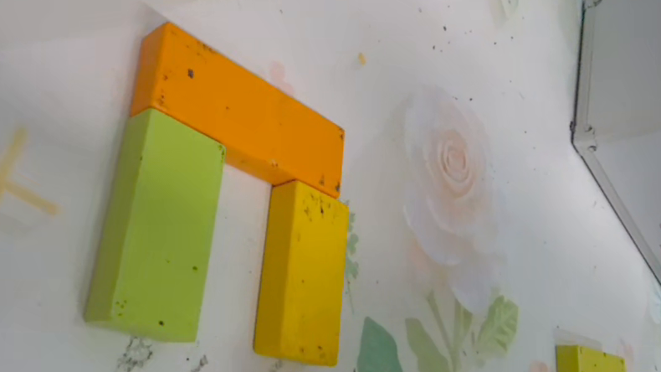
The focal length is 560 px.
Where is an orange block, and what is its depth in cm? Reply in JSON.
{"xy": [284, 142], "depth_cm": 20.4}
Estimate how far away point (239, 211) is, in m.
0.20
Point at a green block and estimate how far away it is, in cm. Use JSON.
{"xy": [145, 299], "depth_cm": 15.7}
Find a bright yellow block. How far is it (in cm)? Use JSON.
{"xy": [307, 229], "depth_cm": 20.5}
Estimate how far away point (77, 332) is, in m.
0.16
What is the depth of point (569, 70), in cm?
46.0
